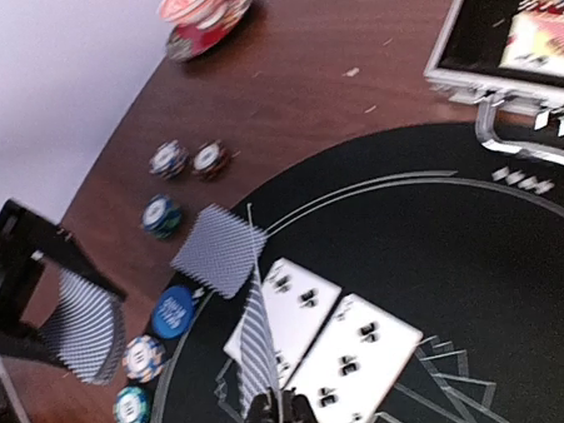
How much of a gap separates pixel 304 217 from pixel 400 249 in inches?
3.47

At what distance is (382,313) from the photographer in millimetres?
275

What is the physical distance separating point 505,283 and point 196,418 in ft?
0.82

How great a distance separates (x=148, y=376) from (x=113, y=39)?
1.703ft

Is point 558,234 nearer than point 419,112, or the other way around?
point 558,234

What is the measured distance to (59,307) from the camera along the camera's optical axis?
0.904 ft

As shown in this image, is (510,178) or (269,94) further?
(269,94)

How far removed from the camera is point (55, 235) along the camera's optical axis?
0.830ft

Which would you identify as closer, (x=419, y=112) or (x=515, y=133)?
(x=515, y=133)

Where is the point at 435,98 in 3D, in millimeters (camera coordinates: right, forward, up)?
(129, 329, 93)

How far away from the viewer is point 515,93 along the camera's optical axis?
260mm

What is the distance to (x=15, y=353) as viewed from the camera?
0.767ft

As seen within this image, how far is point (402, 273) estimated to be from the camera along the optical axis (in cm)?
28.1

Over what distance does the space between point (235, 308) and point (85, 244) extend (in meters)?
0.27

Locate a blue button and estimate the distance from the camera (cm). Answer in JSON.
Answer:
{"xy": [173, 313], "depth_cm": 36.8}

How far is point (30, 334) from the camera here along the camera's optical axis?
0.27 metres

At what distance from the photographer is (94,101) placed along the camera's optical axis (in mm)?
614

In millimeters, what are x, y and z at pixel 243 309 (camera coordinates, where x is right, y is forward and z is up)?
(-31, 336, -79)
